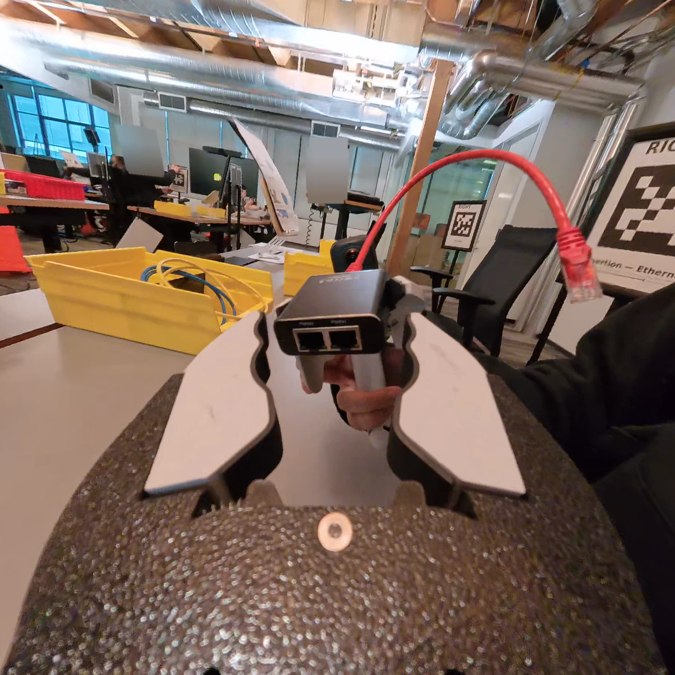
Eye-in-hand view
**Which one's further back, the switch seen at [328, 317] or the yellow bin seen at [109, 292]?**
The yellow bin.

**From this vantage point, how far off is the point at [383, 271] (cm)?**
Approx. 16.6 cm.

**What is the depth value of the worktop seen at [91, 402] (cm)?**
Approx. 30.5 cm.

